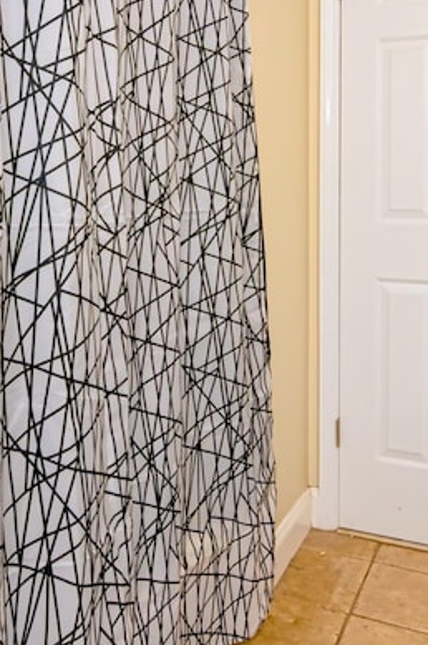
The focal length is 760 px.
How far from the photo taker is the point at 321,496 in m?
2.80

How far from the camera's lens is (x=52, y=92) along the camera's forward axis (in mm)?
1139

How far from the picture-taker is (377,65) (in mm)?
2497

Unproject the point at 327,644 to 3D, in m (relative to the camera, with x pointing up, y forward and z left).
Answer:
(-0.82, 2.16, -0.29)

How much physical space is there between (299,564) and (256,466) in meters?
0.65

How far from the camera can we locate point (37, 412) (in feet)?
3.94

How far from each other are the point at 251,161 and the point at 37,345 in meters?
0.96

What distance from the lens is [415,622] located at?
2289mm

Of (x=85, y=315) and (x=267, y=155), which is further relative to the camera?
(x=267, y=155)

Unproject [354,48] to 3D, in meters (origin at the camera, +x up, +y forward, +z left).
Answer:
(0.93, 2.51, -0.47)

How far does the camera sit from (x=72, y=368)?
1221 mm

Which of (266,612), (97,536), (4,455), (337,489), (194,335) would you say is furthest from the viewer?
(337,489)

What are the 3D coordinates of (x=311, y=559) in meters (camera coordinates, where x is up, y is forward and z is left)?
(-0.74, 2.60, -0.30)

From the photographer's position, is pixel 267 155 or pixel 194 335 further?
pixel 267 155

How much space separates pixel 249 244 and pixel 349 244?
79 centimetres

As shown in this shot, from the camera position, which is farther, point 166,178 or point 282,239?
point 282,239

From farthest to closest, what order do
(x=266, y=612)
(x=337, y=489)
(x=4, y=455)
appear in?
(x=337, y=489), (x=266, y=612), (x=4, y=455)

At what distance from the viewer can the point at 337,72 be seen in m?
2.53

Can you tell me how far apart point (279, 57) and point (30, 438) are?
5.06 ft

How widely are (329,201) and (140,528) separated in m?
1.45

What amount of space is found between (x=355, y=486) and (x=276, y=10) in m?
1.61

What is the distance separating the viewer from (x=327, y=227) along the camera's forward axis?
2.63 metres

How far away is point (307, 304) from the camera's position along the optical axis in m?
2.67
